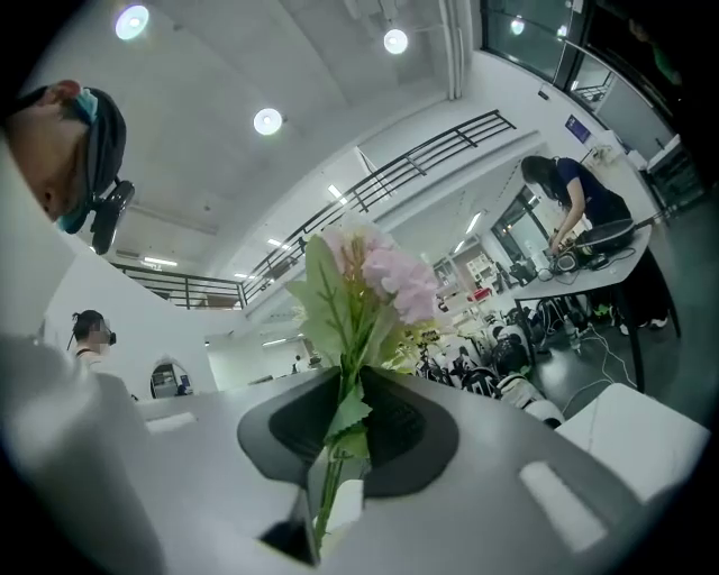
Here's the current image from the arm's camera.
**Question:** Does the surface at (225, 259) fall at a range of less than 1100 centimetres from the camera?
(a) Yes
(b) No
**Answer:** (a)

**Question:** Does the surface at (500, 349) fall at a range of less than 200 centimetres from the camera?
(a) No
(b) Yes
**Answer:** (b)

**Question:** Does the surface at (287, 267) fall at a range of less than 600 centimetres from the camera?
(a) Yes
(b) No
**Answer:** (a)

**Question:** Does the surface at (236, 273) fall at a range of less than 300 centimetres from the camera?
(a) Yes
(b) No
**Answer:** (b)

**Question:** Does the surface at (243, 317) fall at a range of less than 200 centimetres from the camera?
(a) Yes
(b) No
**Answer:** (b)

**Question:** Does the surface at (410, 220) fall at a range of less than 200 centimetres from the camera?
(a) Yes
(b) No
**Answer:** (b)

